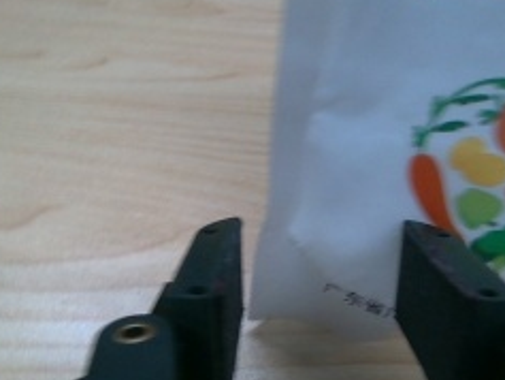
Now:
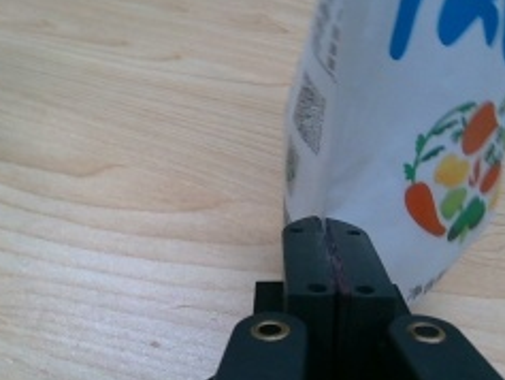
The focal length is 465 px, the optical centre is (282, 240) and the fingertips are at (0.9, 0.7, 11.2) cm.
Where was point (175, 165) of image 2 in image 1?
[121, 194]
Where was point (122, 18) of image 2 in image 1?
[32, 23]
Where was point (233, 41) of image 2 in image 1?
[164, 32]
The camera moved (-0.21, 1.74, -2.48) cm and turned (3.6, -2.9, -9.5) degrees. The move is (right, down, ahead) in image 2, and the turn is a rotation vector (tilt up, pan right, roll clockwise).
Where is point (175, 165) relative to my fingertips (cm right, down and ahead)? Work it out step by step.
Same point in image 1: (121, 194)
Lens distortion: small
With the camera's turn undone = (121, 194) rotated by (-3.6, 2.9, 9.5) degrees = (155, 200)
Shift in y = 200 - 165 = 35 px
Pixels from centre = 200 - 240 = -40 px
Depth = (focal length * move down - pixels from centre * move ahead) / shift = (465 * 1.74 - (-40) * (-2.48)) / 35 = (809.1 - 99.2) / 35 = 709.9 / 35 = 20.3 cm
Right of the camera = (x - centre x) * depth / focal length = (175 - 282) * 20.3 / 465 = -4.7 cm
Down from the camera = (y - centre y) * depth / focal length = (165 - 240) * 20.3 / 465 = -3.3 cm
From the fingertips = (right, down, depth) - fingertips = (-4.7, -3.3, 20.3) - (0.9, 0.7, 11.2) = (-5.6, -4.0, 9.1) cm
Between the fingers? no
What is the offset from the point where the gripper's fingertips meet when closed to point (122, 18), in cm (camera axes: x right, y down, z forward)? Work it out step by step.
Same point in image 1: (32, 23)
Lens distortion: small
With the camera's turn undone = (32, 23) rotated by (-3.6, 2.9, 9.5) degrees = (103, 28)
Shift in x = 103 - 122 = -19 px
Pixels from centre = 103 - 282 = -179 px
Depth = (focal length * move right - pixels from centre * move ahead) / shift = (465 * (-0.21) - (-179) * (-2.48)) / (-19) = (-97.65 - 443.92) / (-19) = -541.57 / (-19) = 28.5 cm
Right of the camera ≈ -9.9 cm
Down from the camera ≈ -13.8 cm
From the fingertips = (right, down, depth) - fingertips = (-9.9, -13.8, 28.5) - (0.9, 0.7, 11.2) = (-10.8, -14.5, 17.3) cm
Between the fingers? no
